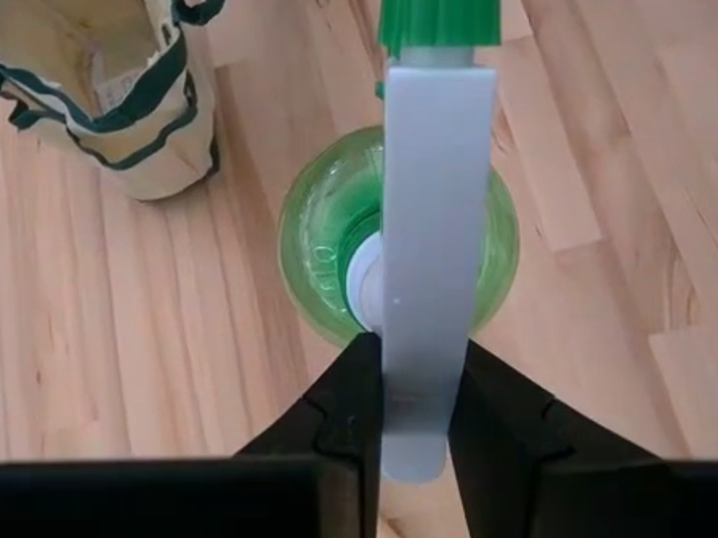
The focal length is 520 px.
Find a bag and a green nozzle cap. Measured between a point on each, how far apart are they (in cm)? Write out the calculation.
Bag: at (76, 42), depth: about 43.5 cm
Green nozzle cap: at (438, 12), depth: about 6.4 cm
Difference across the image: about 30.2 cm
Depth difference = 43.5 - 6.4 = 37.1 cm
Total distance = sqrt(difference across the image^2 + depth difference^2) = sqrt(30.2^2 + 37.1^2) = 47.8 cm
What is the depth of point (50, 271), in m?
0.427
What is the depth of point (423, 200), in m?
0.073
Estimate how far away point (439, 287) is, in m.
0.080
